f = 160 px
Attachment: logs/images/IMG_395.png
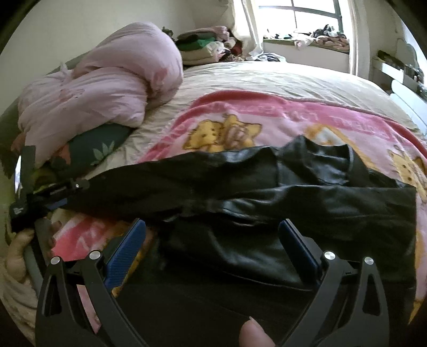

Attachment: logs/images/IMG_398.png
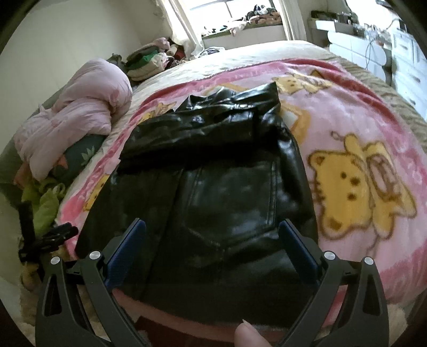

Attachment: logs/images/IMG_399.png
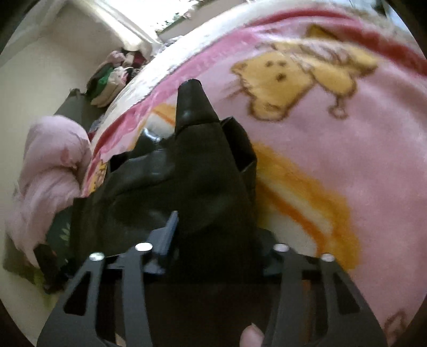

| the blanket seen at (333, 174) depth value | 9.2 centimetres |
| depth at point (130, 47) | 153.7 centimetres |
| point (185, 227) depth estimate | 9.1 centimetres |
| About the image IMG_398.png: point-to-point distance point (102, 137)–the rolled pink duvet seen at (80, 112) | 21.1 centimetres |
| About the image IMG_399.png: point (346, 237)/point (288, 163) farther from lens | point (288, 163) |
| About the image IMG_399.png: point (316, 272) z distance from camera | 5.5 centimetres |
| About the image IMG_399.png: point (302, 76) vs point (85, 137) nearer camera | point (302, 76) |
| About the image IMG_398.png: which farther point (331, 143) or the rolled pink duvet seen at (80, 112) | the rolled pink duvet seen at (80, 112) |
